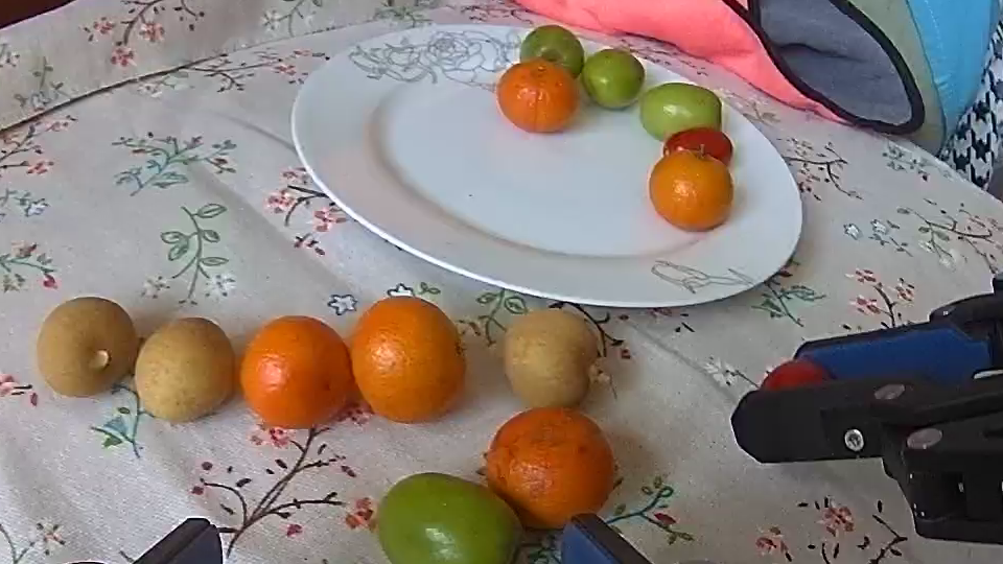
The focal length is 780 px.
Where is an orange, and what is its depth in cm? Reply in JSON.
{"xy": [404, 345], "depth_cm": 19.8}
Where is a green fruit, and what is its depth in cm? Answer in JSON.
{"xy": [450, 534], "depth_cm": 16.9}
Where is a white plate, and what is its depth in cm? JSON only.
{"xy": [398, 123], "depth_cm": 30.9}
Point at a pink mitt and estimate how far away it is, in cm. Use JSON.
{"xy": [759, 10], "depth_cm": 39.2}
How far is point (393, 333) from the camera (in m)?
0.20
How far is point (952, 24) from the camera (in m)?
0.32
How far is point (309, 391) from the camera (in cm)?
19.9
